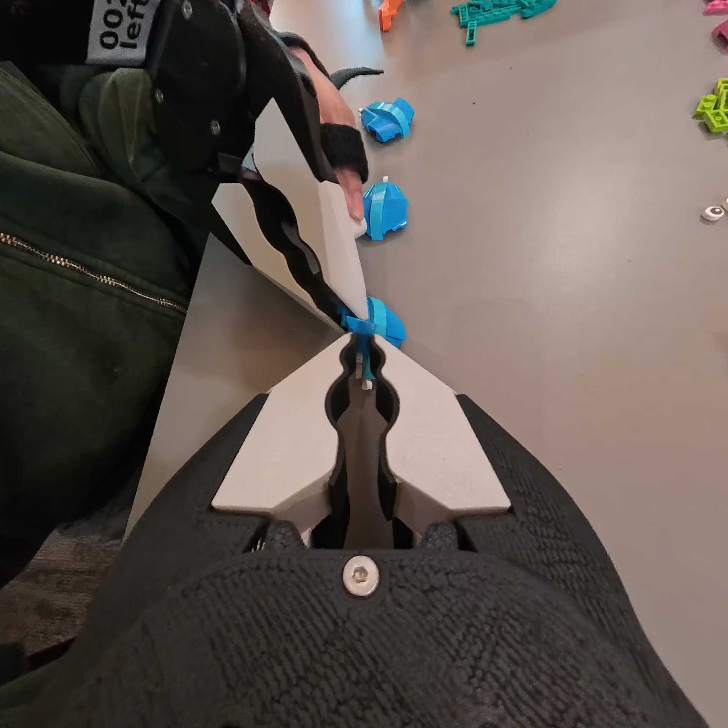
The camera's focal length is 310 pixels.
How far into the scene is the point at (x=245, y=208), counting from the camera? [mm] 158 millimeters
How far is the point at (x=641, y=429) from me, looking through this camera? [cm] 13.8 centimeters
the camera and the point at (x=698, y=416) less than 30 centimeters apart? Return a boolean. true
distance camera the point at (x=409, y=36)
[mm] 317 millimeters
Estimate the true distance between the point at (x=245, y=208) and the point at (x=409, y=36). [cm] 32.3 centimeters
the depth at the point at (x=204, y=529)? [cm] 6.1 centimeters
